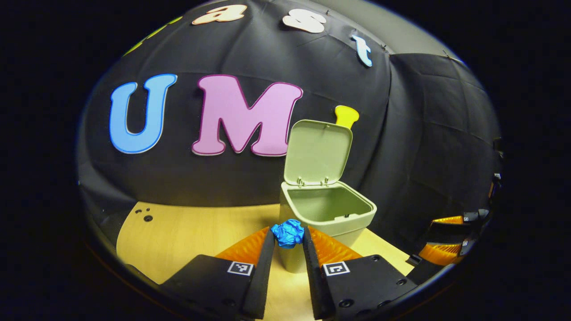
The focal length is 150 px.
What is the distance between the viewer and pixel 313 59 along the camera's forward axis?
0.392m

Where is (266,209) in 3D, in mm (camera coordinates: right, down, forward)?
(-94, 246, 653)

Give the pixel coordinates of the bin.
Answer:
(328, 218)

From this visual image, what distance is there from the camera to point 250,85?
0.372 meters

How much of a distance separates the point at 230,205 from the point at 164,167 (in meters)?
0.346

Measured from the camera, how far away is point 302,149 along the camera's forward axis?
364 mm

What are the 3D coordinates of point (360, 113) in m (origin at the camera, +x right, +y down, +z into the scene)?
(0.358, -0.282, 0.582)

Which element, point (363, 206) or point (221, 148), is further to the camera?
point (221, 148)

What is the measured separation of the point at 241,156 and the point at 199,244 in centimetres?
40.5

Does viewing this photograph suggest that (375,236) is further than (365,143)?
No

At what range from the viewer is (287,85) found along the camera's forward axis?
0.413 metres

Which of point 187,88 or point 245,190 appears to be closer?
point 187,88

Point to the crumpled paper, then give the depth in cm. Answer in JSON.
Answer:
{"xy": [288, 233], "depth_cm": 12.3}

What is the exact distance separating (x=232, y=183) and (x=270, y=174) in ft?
0.521

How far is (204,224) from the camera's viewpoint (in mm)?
469

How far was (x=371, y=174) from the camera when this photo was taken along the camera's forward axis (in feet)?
2.641

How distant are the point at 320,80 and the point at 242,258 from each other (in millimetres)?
583

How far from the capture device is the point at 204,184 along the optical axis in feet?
1.587

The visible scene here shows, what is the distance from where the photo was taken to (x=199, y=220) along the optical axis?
1.603 ft

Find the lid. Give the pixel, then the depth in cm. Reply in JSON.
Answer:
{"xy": [318, 151], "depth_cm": 37.7}
